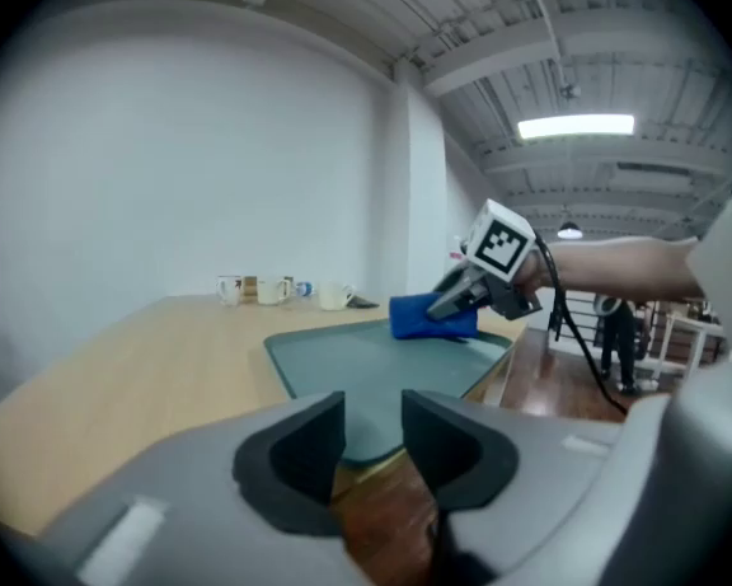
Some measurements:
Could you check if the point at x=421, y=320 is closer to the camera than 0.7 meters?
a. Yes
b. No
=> a
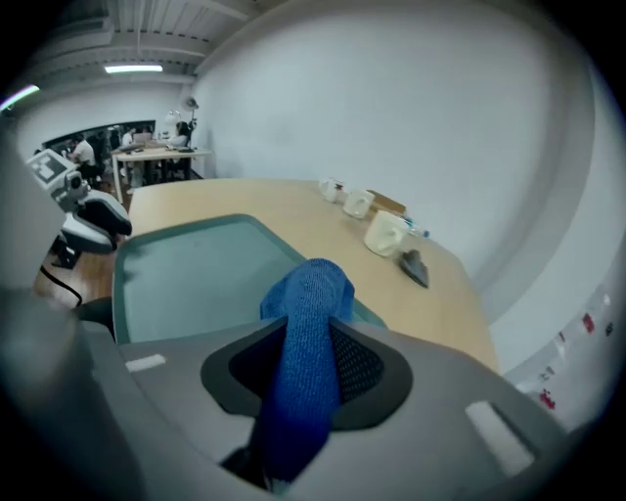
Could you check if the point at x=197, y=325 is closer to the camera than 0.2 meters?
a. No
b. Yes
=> b
